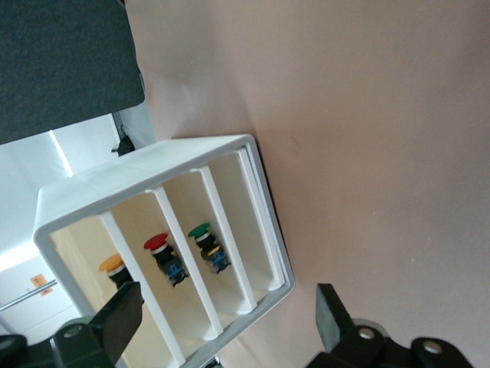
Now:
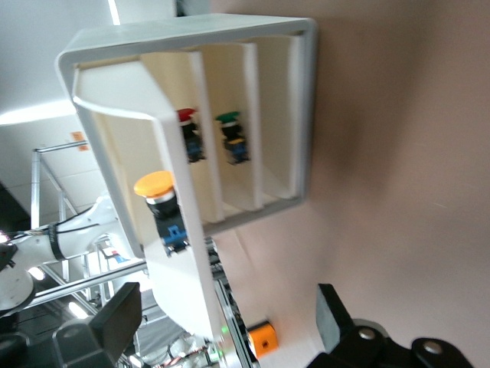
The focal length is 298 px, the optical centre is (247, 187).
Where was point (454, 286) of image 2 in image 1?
[456, 329]
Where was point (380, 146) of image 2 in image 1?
[341, 220]
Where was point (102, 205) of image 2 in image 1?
hidden
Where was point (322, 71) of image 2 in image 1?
[270, 170]
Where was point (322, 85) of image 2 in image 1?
[274, 181]
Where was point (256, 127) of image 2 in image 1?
[229, 233]
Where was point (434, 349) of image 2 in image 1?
on the gripper
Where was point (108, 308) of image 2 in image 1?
on the gripper
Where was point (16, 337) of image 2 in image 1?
on the gripper
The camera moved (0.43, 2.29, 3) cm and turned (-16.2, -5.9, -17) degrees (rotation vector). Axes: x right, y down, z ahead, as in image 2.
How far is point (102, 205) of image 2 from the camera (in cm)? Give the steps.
Same point in image 1: hidden, so can't triangulate
Depth by eye ≈ 76.1 cm
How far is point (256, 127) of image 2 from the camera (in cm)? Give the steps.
Same point in image 1: (229, 233)
Lens distortion: small
Corrected for the turn = (229, 233) rotated by (16.2, 5.9, 17) degrees = (259, 147)
Shift in y = 147 − 127 = 20 px
Pixels from centre = 147 − 187 = -40 px
Depth = (focal length × move down − pixels from centre × move ahead) ÷ shift = (298 × 2.29 − (-40) × 3) ÷ 20 = (682.42 − (-120)) ÷ 20 = 802.42 ÷ 20 = 40.1 cm
